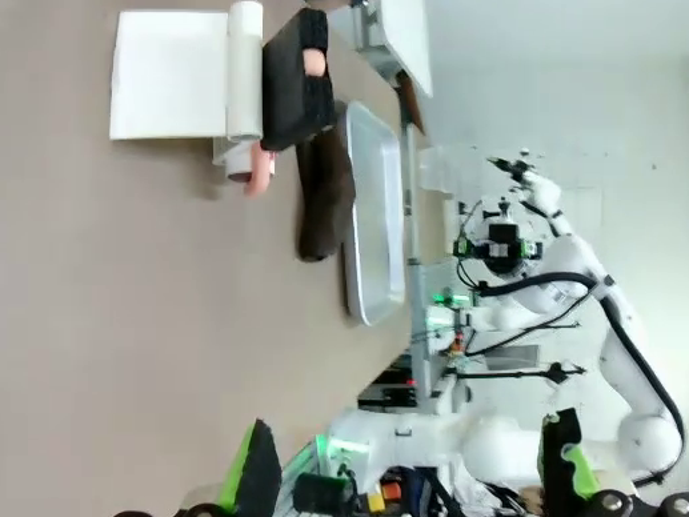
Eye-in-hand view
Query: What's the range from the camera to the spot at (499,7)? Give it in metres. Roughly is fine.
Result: It's about 2.71 m away.
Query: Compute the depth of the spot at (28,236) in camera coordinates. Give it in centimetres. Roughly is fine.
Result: The camera is 25 cm from the spot at (28,236).
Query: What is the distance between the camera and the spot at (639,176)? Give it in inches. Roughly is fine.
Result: Somewhere near 121 in.
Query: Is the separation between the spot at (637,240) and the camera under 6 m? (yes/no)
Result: yes
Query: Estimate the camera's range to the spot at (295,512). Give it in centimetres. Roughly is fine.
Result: It's roughly 85 cm from the lens.
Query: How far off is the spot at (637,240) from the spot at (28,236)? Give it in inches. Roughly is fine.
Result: About 145 in.
